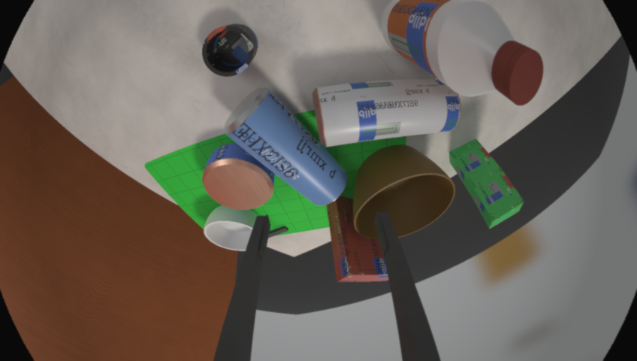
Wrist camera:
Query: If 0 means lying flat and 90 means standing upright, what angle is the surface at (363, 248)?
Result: About 90°
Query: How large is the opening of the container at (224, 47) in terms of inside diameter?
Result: About 35 mm
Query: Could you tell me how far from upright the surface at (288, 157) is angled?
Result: About 73°
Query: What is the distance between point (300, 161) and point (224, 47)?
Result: About 124 mm
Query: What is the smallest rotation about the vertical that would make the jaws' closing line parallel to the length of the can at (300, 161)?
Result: About 56°
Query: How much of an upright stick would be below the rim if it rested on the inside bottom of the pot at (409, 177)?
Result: About 64 mm
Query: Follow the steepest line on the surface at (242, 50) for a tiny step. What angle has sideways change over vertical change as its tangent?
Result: About 90°
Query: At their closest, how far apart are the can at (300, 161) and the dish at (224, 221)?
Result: About 99 mm
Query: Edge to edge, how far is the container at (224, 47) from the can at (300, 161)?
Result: About 22 mm
